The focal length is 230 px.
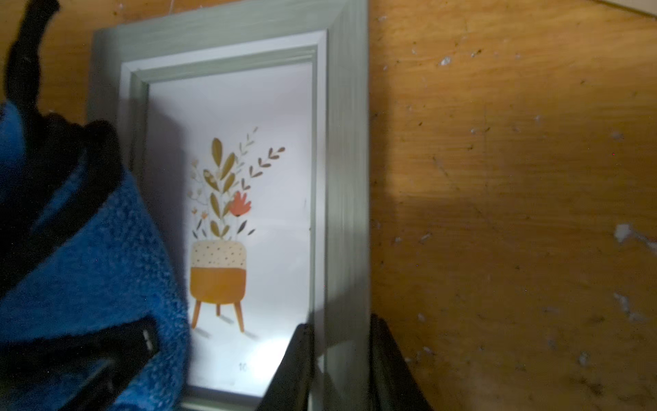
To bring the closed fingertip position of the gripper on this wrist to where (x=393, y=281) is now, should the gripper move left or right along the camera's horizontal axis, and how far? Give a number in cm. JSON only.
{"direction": "right", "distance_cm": 2.3}

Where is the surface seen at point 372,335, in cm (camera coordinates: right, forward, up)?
(1.6, 8.2, -4.3)

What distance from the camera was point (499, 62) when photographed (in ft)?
0.32

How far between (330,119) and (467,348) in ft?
0.33

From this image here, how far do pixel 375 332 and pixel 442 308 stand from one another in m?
0.03

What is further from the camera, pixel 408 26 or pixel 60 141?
pixel 408 26

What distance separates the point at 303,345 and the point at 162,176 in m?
0.10

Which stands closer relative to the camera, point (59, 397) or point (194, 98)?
point (59, 397)

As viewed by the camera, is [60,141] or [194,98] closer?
[60,141]

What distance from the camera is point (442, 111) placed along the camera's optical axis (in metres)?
0.10

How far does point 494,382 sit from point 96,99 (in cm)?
22.0

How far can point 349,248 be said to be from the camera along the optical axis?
0.294 feet

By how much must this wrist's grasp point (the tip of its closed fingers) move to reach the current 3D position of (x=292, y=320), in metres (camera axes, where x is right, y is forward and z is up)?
(-0.020, 0.004, 0.005)

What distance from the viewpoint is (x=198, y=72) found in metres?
0.12

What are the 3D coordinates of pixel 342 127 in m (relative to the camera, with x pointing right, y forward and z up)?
(0.006, 0.095, 0.030)

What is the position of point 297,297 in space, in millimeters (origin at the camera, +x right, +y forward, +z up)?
(-13, 99, -37)

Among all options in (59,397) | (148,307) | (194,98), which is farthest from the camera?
(194,98)

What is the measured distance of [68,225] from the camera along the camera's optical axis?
7.7cm

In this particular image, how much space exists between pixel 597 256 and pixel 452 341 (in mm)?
61

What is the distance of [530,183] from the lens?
0.299 ft

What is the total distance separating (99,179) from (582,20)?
0.19 m

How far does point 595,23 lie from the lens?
0.09 meters

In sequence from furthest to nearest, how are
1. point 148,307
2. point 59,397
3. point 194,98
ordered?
1. point 194,98
2. point 148,307
3. point 59,397

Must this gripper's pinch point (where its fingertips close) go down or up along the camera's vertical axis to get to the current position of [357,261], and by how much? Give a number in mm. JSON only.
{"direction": "up", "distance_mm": 31}

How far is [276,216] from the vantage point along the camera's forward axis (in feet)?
0.34

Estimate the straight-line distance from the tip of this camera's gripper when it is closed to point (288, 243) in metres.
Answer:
0.04

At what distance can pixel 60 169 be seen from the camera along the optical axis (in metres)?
0.07
